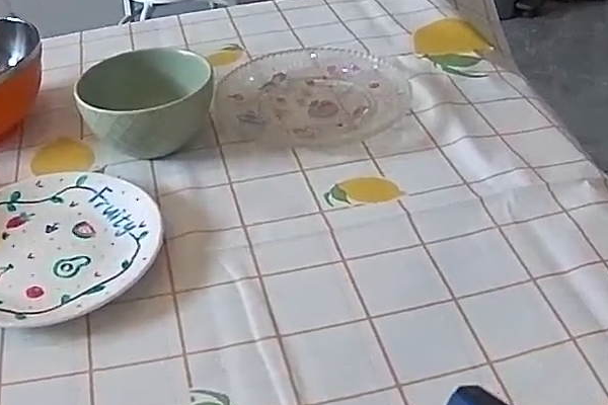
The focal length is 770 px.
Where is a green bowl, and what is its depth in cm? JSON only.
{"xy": [149, 118], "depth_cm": 48.1}
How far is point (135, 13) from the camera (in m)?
1.479
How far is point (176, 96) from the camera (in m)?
0.554
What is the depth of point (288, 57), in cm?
62.2
